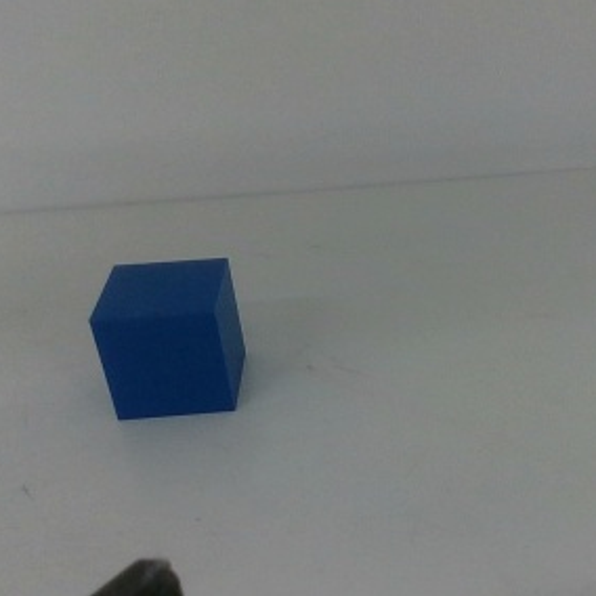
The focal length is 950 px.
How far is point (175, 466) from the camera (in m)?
0.384
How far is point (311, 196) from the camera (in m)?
0.622
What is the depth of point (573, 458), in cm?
37.5
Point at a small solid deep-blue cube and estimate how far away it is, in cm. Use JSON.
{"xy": [164, 322], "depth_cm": 38.7}
